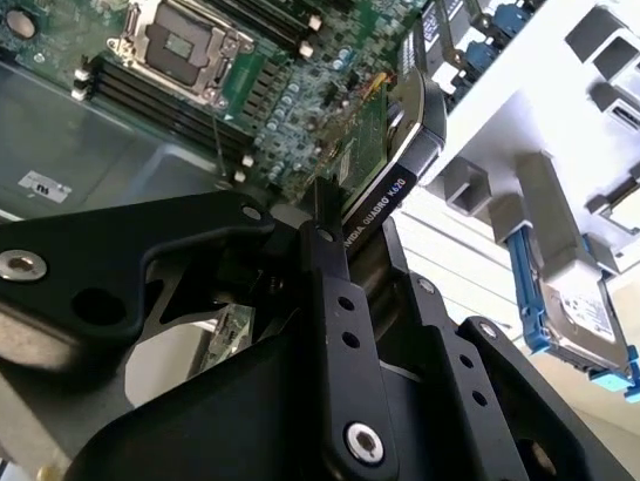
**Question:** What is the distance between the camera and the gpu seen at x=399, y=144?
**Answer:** about 0.123 metres

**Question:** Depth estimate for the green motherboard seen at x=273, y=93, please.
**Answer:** about 0.373 metres

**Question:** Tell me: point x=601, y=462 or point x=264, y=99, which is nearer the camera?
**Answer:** point x=601, y=462

